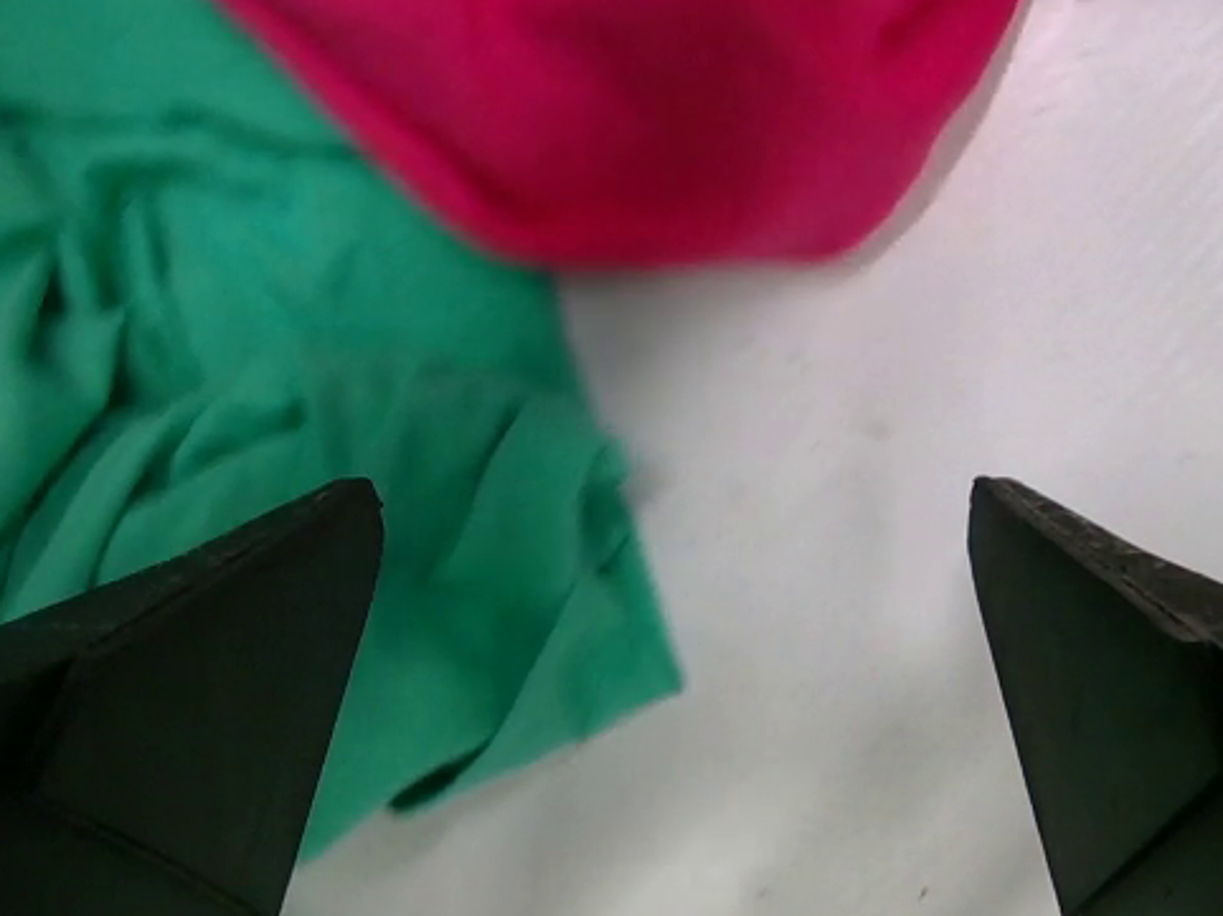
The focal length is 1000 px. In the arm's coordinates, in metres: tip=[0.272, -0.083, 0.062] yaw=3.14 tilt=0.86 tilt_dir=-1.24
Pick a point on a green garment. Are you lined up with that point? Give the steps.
Green garment: pixel (143, 326)
Going straight down, the gripper lands at: (764, 453)
Offset right in the picture: about -0.134 m
Offset up in the picture: about 0.026 m
Picture right, in the arm's axes = (cos(yaw), sin(yaw)) = (cos(3.14), sin(3.14)) = (-1.000, 0.002)
Picture up, in the arm's axes = (-sin(yaw), cos(yaw)) = (-0.002, -1.000)
Move = offset right * picture right + offset up * picture up = -0.134 * (-1.000, 0.002) + 0.026 * (-0.002, -1.000) = (0.134, -0.026) m
Target = tip + move = (0.272, -0.083) + (0.134, -0.026) = (0.406, -0.109) m
Distance to move = sqrt(0.134^2 + (-0.026)^2) = 0.136 m
Lined up (within 0.02 m)? 0.136 >= 0.02, so no
